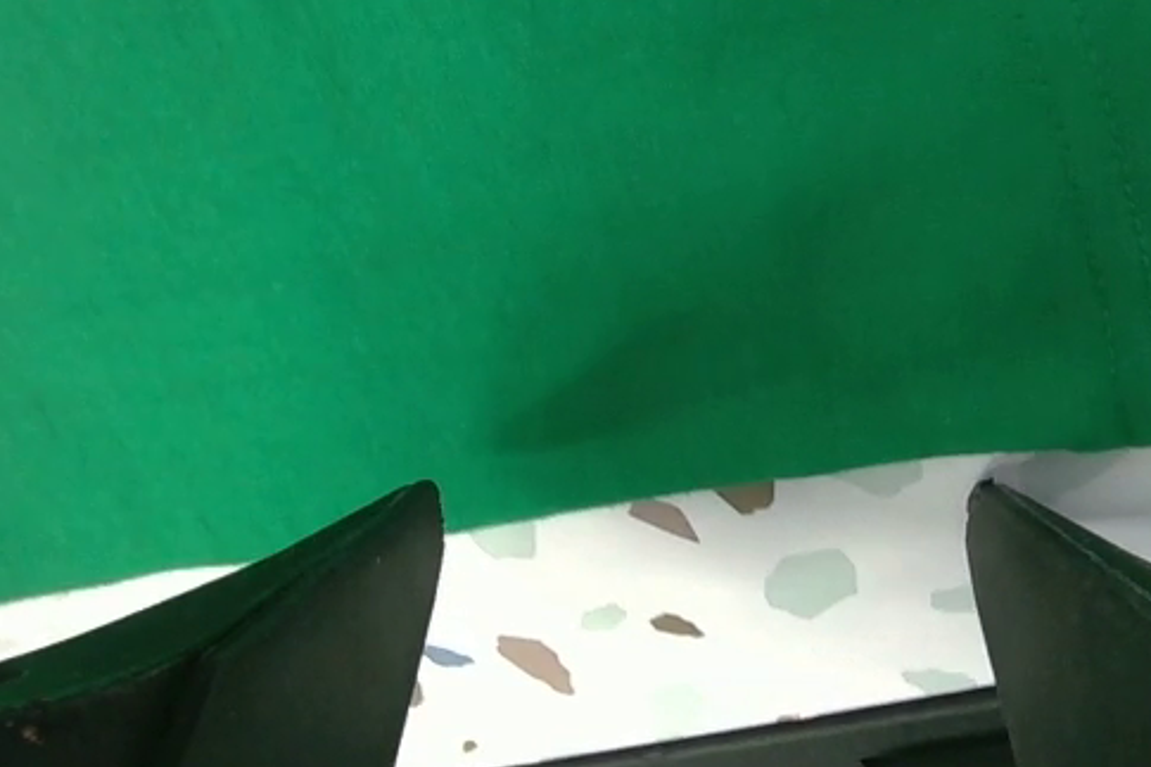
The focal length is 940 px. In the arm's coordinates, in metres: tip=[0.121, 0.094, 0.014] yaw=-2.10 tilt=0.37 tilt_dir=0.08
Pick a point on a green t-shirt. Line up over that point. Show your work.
Green t-shirt: at (575, 157)
Where the gripper would land: (715, 474)
Offset right in the image ≈ -0.020 m
Offset up in the image ≈ 0.053 m
Image right, in the arm's axes = (cos(yaw), sin(yaw)) = (cos(-2.10), sin(-2.10)) = (-0.505, -0.863)
Image up, in the arm's axes = (-sin(yaw), cos(yaw)) = (0.863, -0.505)
Move = offset right × image right + offset up × image up = -0.020 × (-0.505, -0.863) + 0.053 × (0.863, -0.505) = (0.056, -0.010) m
Target = tip + move = (0.121, 0.094) + (0.056, -0.010) = (0.177, 0.084) m
Length of the move = √(0.056² + (-0.010)²) = 0.057 m
Lined up to begin with (within 0.02 m)? 0.057 ≥ 0.02, so no
